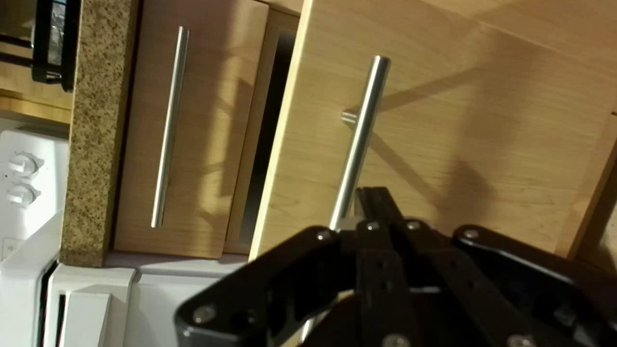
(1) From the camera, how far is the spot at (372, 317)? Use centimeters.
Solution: 7.6 cm
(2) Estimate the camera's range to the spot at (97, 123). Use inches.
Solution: 13.3 in
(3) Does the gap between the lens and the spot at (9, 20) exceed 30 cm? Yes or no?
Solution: yes
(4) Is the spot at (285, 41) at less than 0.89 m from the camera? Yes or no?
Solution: yes
